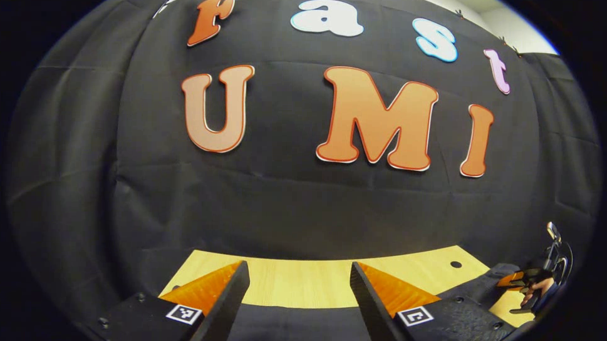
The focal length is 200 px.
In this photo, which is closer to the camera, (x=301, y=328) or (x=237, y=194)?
(x=301, y=328)

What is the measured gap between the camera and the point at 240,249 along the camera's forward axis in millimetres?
684

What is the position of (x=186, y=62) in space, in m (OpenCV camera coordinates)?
(-0.414, -0.452, 0.537)

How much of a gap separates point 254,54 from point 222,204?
0.58 metres

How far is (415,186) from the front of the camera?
605mm

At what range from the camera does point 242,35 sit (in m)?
0.51

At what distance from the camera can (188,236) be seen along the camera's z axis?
2.214 feet

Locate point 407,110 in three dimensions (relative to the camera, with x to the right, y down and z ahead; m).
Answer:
(0.325, -0.219, 0.546)

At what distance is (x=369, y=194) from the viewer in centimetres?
61.4

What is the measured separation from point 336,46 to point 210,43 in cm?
43.0

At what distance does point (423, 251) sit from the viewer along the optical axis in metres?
0.70

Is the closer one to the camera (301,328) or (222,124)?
(301,328)

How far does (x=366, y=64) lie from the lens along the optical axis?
1.719 feet

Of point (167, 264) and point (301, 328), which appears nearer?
point (301, 328)

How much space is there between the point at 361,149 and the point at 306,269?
0.50 meters

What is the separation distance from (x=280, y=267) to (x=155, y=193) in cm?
58.0

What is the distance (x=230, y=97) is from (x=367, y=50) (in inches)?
18.31

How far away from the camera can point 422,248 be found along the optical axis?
26.71 inches

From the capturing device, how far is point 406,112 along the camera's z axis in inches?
21.57

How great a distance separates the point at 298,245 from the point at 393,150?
485mm

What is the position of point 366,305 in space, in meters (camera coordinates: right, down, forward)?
(0.042, 0.097, 0.097)
